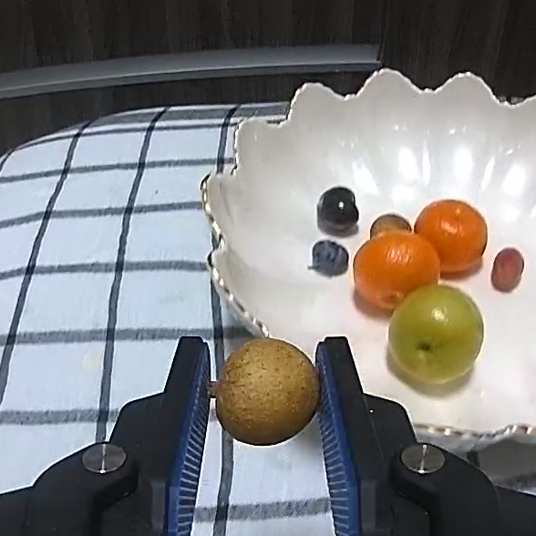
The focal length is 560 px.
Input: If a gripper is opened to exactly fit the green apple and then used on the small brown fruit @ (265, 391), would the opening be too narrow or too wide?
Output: too wide
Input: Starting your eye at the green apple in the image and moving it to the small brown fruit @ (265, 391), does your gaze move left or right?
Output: left
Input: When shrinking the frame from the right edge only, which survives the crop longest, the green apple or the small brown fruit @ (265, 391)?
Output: the small brown fruit
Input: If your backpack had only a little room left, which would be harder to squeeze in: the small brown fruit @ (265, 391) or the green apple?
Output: the green apple
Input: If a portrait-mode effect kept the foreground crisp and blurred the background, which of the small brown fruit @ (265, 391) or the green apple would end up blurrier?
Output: the green apple
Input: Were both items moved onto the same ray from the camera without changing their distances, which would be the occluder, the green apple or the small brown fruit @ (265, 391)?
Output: the small brown fruit
